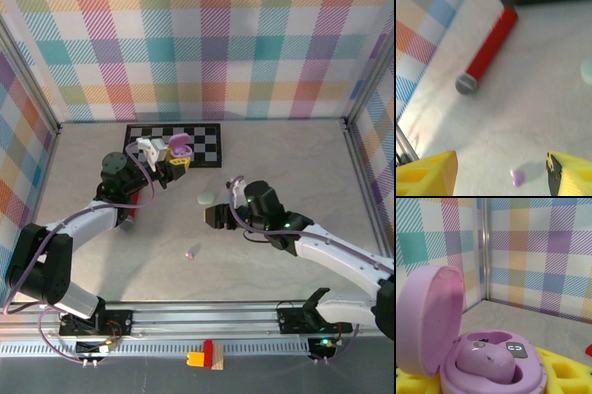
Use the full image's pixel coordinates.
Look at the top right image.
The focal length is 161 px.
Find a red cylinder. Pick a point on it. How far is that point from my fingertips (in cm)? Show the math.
Where the fingertips would meet: pixel (501, 159), depth ≈ 9.3 cm
Red cylinder: pixel (490, 45), depth ≈ 37.2 cm
Ahead = object depth - fingertip depth = 37.2 - 9.3 = 27.9 cm
Right of the fingertips ≈ -2.0 cm
Down from the fingertips ≈ -15.9 cm
Straight-line distance = √(ahead² + right² + down²) = √(27.9² + (-2.0)² + (-15.9)²) = 32.2 cm
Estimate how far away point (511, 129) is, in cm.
29.8
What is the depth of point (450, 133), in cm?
39.7
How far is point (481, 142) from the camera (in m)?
0.328
